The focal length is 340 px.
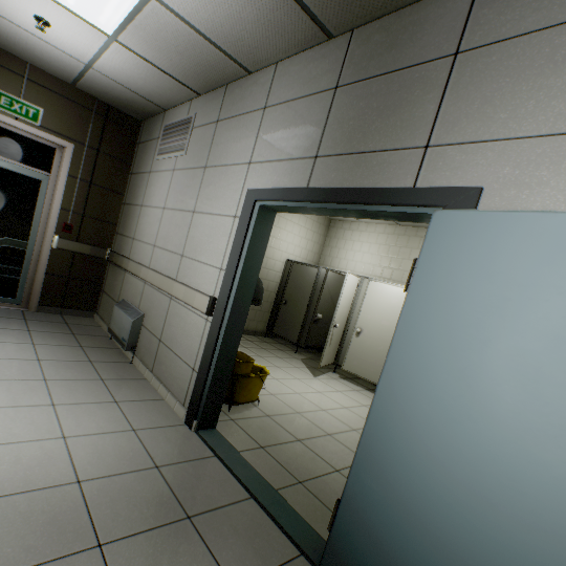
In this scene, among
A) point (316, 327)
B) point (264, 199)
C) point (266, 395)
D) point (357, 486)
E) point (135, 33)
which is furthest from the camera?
point (316, 327)

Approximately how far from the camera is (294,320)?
24.7 feet

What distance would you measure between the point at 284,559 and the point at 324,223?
766 centimetres

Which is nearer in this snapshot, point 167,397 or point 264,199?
point 264,199

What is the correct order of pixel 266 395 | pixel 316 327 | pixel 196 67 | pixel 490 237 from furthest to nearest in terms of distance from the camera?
pixel 316 327, pixel 266 395, pixel 196 67, pixel 490 237

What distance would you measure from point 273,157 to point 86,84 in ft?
11.6

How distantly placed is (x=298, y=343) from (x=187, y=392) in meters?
4.38

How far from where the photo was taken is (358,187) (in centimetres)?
214

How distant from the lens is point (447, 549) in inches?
50.7

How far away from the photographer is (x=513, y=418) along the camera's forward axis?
1.24 meters

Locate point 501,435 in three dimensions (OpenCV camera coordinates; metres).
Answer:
(0.82, 0.57, 1.25)

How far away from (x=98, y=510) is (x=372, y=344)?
4959mm

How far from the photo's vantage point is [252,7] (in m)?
2.47

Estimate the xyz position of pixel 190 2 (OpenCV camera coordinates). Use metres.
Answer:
(-0.69, -2.06, 2.59)

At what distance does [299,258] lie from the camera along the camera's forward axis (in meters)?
8.41

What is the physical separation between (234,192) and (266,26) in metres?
1.24

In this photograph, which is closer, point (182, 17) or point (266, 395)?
point (182, 17)

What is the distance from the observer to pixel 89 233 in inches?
207

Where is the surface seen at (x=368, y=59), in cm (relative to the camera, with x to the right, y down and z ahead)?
(55, -144, 229)

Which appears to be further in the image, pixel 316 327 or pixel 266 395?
pixel 316 327

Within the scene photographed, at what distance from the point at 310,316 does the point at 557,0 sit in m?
5.98

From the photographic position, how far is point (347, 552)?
160 centimetres

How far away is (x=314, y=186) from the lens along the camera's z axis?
7.93 feet
